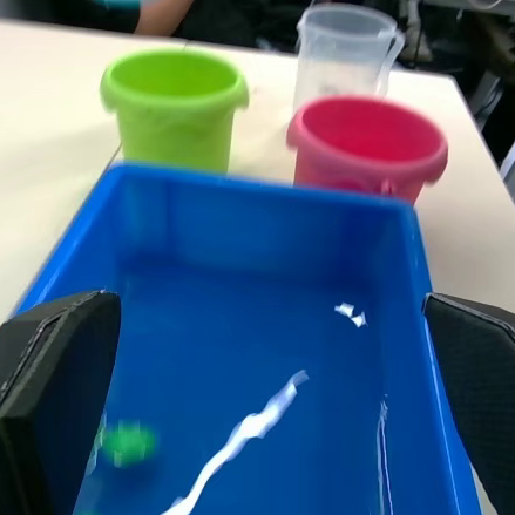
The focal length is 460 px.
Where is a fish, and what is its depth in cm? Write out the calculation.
Pixel: (129, 442)
Opposite edges: (102, 451), (154, 434)
Apparent size = sqrt((154 - 102)^2 + (451 - 434)^2) = 55 px
Physical size ≈ 2.5 cm
Distance from the camera = focal length * physical size / apparent size = 460 * 2.5 / 55 = 20.9 cm
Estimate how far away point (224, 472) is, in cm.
22.0
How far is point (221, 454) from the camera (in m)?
0.23
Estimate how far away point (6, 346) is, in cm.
6.5
